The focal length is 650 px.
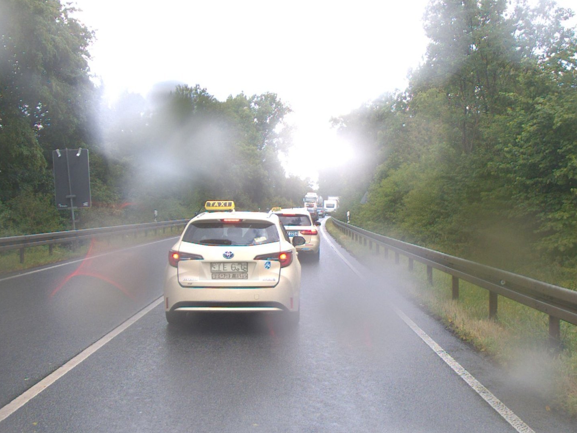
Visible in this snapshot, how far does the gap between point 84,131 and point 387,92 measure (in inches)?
1183

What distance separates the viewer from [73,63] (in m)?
25.0

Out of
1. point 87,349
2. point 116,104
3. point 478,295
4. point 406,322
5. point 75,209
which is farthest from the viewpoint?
point 116,104

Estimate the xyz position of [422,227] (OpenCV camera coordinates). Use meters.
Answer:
(5.44, 0.43, 26.36)

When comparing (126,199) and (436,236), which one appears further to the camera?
(126,199)

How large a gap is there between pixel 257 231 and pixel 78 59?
19.4 m

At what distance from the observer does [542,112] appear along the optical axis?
48.8 ft

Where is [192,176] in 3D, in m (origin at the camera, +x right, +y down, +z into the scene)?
(-9.03, -3.64, 61.54)

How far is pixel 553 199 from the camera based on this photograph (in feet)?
52.3

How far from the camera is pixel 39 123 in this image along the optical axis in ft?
91.5

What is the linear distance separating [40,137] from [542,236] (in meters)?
20.5

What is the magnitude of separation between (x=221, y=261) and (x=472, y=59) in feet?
49.4

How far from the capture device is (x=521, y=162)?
1632cm

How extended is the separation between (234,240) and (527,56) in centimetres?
1460

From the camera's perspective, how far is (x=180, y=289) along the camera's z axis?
766 centimetres

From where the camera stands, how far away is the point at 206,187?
6603 centimetres

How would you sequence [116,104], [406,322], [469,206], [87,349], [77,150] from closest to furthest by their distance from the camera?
1. [87,349]
2. [406,322]
3. [469,206]
4. [77,150]
5. [116,104]

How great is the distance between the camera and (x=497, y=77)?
2127 centimetres

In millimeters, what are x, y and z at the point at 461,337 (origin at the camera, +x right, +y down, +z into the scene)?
(2118, 1414, 7938)

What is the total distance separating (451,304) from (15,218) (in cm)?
1687

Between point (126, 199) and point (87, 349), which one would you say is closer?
point (87, 349)

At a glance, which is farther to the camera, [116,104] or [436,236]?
[116,104]

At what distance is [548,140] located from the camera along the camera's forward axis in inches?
618
